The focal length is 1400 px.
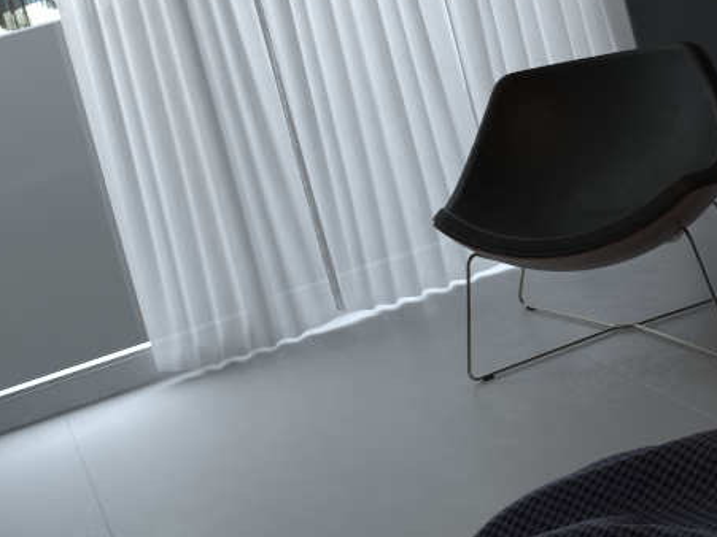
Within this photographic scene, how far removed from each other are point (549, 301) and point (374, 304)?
0.60 meters

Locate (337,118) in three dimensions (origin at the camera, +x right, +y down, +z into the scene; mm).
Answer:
(-65, -480, 4525)

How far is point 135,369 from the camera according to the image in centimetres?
449

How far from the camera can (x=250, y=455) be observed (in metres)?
3.72

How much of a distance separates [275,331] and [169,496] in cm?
105

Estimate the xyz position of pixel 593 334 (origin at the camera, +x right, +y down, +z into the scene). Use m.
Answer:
(0.63, 0.17, 3.91)

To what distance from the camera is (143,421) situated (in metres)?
4.17

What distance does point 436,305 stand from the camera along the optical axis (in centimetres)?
455

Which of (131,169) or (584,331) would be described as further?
(131,169)

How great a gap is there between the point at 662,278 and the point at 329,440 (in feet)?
3.91

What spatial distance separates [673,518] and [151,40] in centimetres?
305

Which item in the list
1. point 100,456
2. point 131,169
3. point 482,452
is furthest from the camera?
point 131,169

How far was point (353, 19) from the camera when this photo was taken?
4439mm

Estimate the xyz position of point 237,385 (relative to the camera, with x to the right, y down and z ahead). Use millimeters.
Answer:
(-361, 341, 4280)

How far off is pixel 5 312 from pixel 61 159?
1.64 ft

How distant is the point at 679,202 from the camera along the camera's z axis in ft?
11.2

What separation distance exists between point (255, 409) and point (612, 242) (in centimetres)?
116

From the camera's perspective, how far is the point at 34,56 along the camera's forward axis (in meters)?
4.28

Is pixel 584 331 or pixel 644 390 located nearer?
pixel 644 390

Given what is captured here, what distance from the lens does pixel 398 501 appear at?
3239mm

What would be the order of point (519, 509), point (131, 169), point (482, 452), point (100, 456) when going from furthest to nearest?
point (131, 169) > point (100, 456) > point (482, 452) > point (519, 509)

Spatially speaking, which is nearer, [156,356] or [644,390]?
[644,390]

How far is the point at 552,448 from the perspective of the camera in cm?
331
